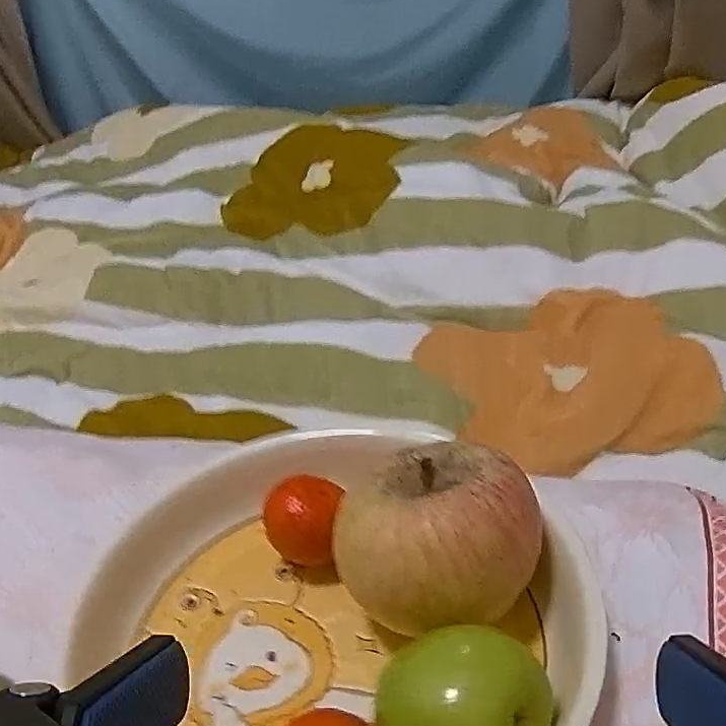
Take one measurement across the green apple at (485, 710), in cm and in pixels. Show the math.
Actual size ≈ 5.3 cm
Edge pixels: (376, 710), (553, 710)
Apparent size = 553 - 376 = 177 px
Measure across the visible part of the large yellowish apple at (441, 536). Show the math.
Actual size ≈ 7.1 cm
Edge pixels: (334, 554), (541, 520)
Apparent size = sqrt((541 - 334)^2 + (554 - 520)^2) = 210 px
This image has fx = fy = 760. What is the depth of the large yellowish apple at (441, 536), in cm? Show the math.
Depth = focal length * actual size / apparent size = 760 * 7.1 / 210 = 25.7 cm
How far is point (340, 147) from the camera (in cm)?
93.1
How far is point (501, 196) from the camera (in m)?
0.809
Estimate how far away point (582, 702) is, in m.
0.224
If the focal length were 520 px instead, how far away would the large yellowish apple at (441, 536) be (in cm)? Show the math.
Depth = focal length * actual size / apparent size = 520 * 7.1 / 210 = 17.6 cm
